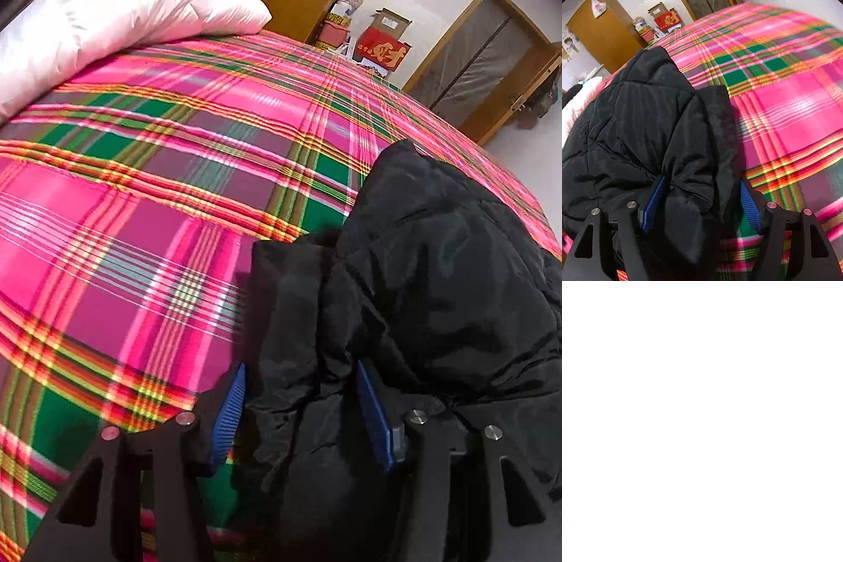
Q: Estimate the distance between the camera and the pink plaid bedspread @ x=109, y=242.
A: 0.135 metres.
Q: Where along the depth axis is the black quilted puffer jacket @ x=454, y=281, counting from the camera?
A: 0.087 metres.
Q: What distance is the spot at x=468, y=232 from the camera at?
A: 0.089 metres.
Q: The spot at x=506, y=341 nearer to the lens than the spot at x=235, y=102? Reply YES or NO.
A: YES.
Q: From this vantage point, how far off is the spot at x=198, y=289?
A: 0.142 metres.
